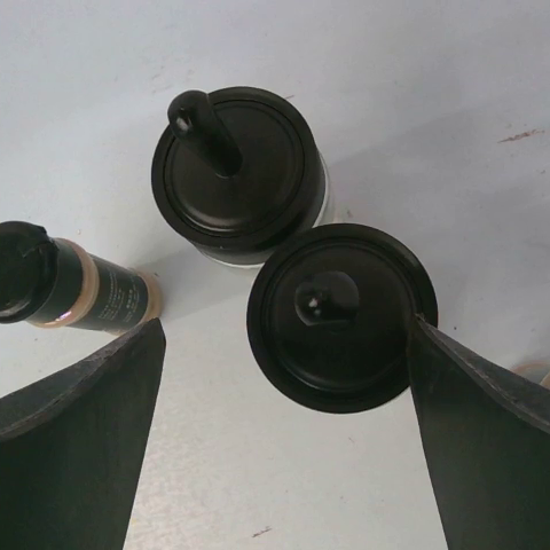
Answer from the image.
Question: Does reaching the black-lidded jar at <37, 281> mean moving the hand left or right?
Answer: Left.

